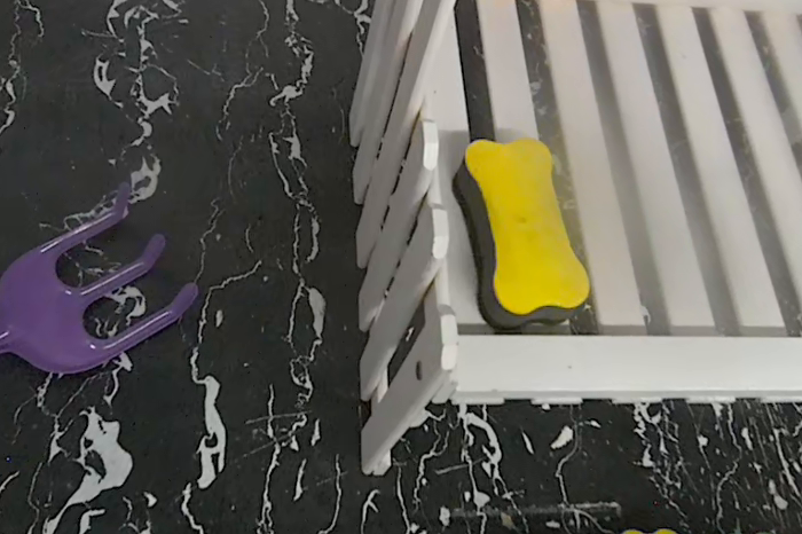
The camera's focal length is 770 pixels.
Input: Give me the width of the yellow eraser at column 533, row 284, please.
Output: 1.4 in
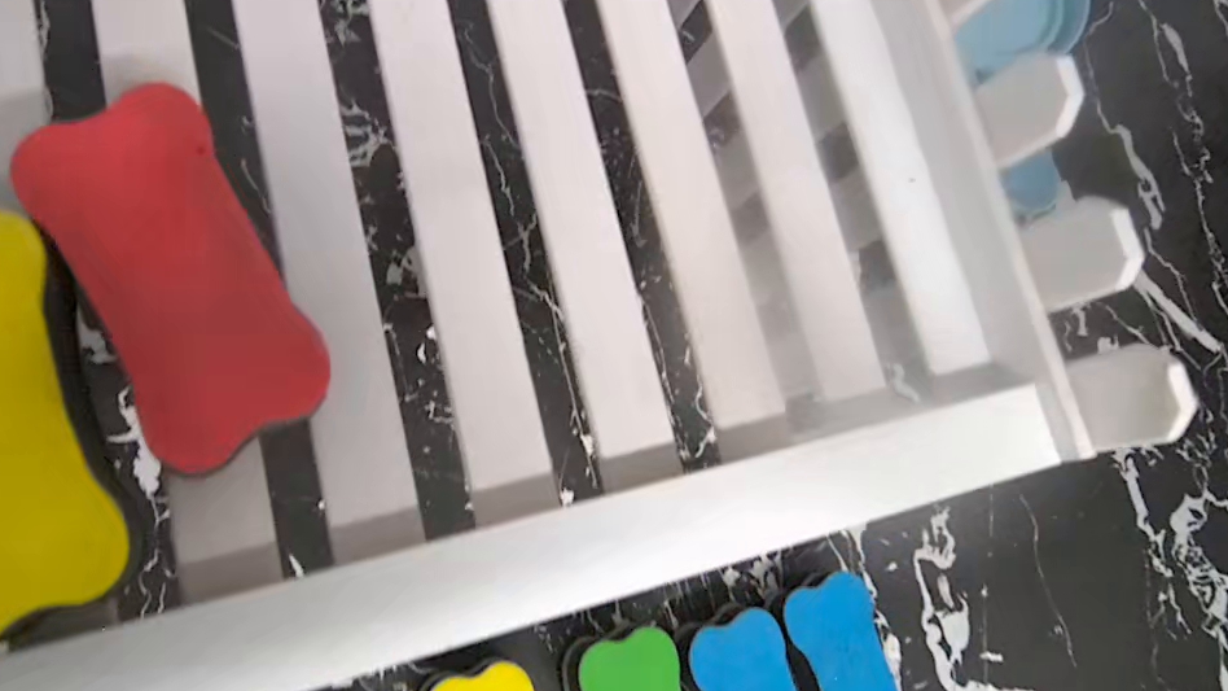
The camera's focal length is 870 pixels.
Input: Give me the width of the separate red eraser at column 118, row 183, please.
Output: 1.3 in
